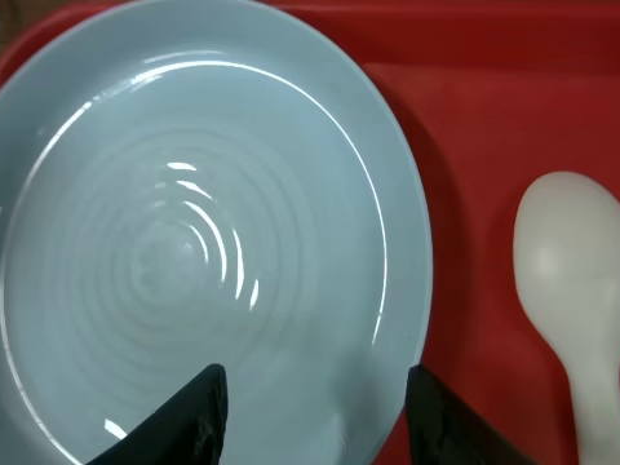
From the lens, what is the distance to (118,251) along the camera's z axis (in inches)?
6.38

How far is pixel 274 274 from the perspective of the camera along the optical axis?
14.4cm

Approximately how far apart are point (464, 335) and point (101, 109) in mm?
159

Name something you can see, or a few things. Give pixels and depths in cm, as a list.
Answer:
- red serving tray (474,78): 13.7 cm
- pale blue round plate (165,233): 15.8 cm

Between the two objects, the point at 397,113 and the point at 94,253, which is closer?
the point at 397,113

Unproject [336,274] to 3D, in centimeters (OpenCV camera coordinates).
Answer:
(0.9, 1.4, 13.6)

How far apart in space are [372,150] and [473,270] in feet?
0.160

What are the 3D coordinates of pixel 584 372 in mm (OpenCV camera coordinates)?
(77, 39, 115)

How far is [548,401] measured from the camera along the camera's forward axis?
0.119 m

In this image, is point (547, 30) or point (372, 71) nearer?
point (547, 30)

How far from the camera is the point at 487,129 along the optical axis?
0.134 meters

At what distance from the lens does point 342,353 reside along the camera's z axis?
0.133 metres

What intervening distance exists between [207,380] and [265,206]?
76 mm

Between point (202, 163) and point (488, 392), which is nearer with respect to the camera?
point (488, 392)

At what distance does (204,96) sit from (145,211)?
0.161 ft

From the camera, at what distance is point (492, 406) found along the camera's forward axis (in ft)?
0.403

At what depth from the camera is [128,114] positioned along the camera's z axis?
0.165 meters

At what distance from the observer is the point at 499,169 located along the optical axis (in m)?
0.131
